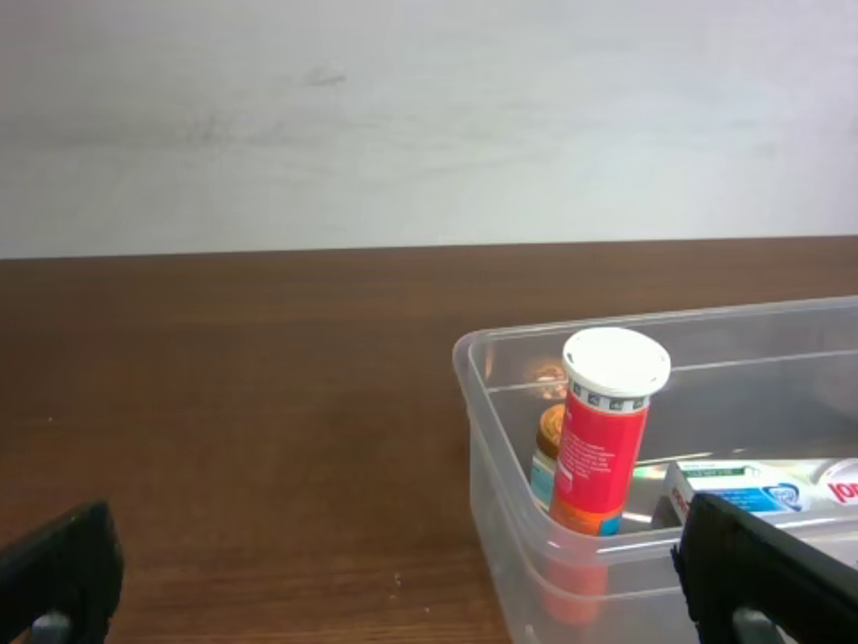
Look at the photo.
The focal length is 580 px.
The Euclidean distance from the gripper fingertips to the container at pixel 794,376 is 31.7 centimetres.
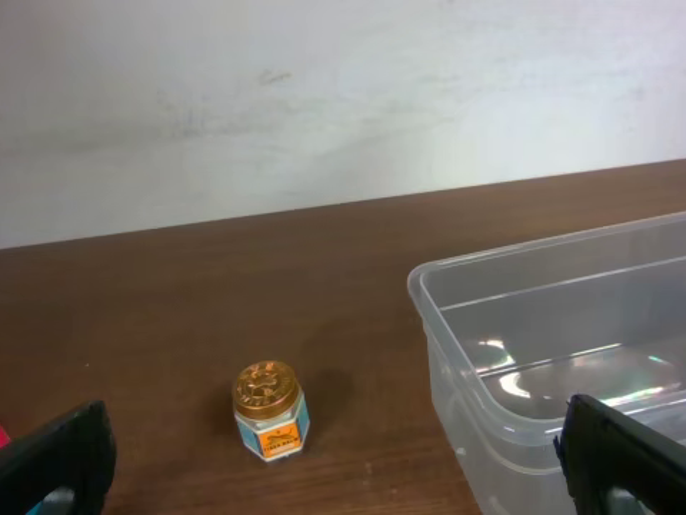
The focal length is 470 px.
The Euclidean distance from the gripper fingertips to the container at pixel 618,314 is 30.1 centimetres.
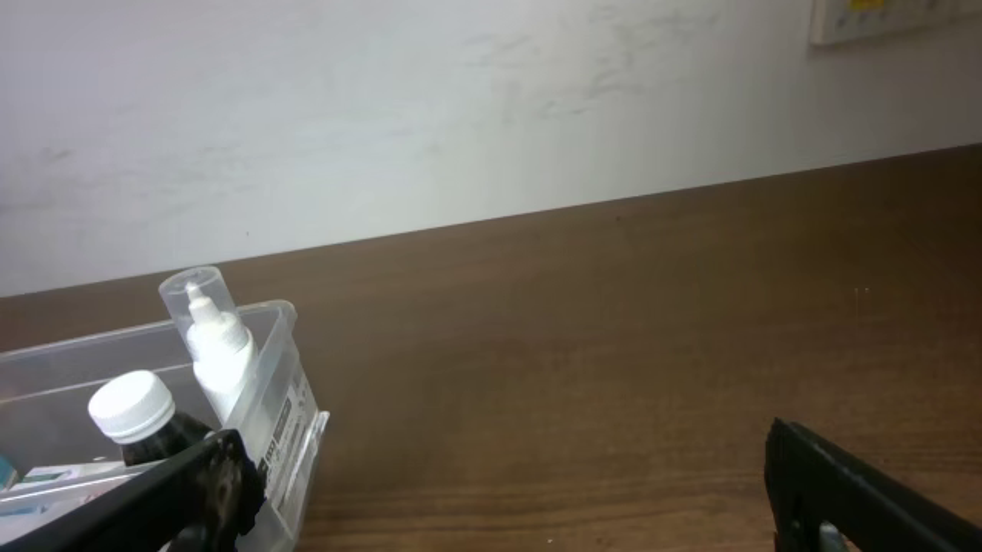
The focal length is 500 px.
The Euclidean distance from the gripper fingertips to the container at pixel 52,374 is 37.3 centimetres.
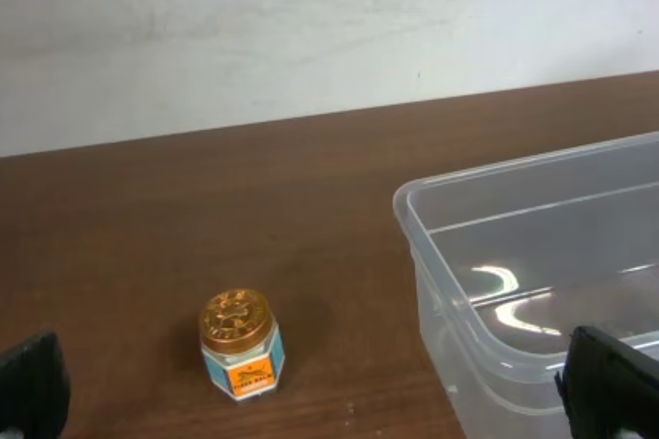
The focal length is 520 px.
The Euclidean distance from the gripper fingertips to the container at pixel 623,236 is 29.9 centimetres.
